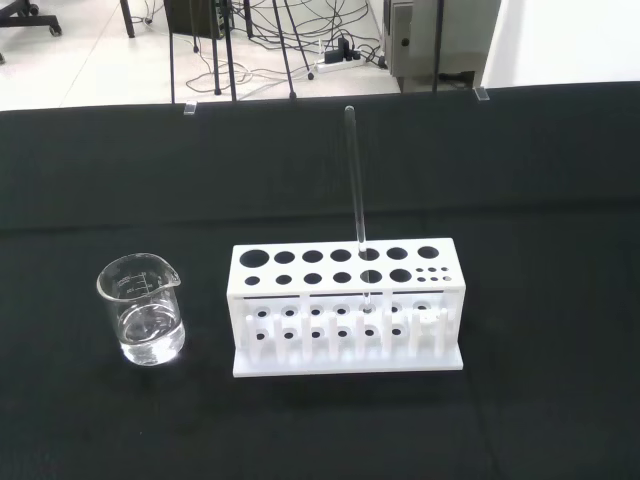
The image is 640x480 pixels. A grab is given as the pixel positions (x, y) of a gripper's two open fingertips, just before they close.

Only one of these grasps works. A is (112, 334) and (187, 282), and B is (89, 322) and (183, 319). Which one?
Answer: A

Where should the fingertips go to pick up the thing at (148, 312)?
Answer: [[95, 312], [188, 283]]

